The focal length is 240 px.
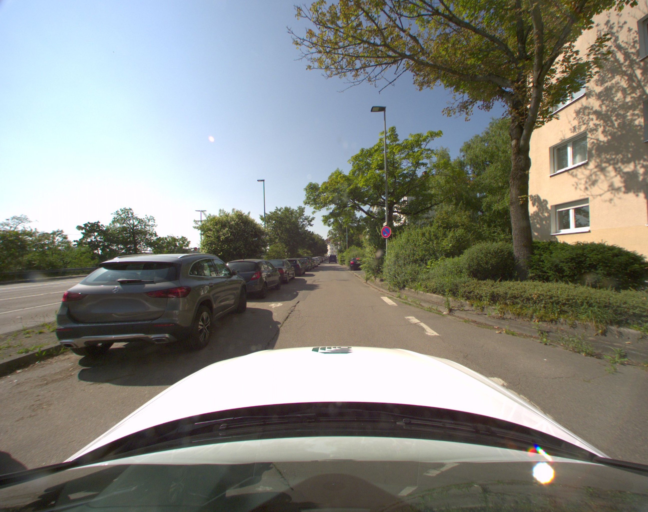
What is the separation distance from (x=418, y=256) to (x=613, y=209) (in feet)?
23.6

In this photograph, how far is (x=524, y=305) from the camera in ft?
16.9

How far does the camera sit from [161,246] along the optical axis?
43.1 metres

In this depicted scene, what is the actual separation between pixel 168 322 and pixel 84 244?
1673 inches

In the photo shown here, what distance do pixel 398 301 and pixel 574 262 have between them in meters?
4.38

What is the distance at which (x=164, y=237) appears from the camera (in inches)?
1996

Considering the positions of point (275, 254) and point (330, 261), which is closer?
point (275, 254)

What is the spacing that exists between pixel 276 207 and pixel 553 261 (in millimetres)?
27100

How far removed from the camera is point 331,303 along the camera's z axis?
801 cm

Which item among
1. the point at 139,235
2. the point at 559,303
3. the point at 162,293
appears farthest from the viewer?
the point at 139,235

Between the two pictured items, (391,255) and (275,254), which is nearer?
(391,255)

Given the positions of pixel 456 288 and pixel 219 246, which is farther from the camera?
pixel 219 246

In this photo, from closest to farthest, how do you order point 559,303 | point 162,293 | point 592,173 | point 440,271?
1. point 162,293
2. point 559,303
3. point 440,271
4. point 592,173

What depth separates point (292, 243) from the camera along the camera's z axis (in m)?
29.5

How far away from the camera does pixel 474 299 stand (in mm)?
6255

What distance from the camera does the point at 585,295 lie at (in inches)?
169

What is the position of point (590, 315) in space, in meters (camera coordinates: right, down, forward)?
(4.52, 1.03, 4.18)

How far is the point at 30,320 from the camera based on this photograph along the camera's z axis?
6.20m

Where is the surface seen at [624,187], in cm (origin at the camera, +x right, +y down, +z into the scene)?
(1055, -236, 864)

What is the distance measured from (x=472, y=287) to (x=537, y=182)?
979 cm

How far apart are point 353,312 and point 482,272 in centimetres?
392

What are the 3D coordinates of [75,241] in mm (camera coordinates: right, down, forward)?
(-35489, -1807, 34018)

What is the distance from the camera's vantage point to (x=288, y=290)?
11202 mm
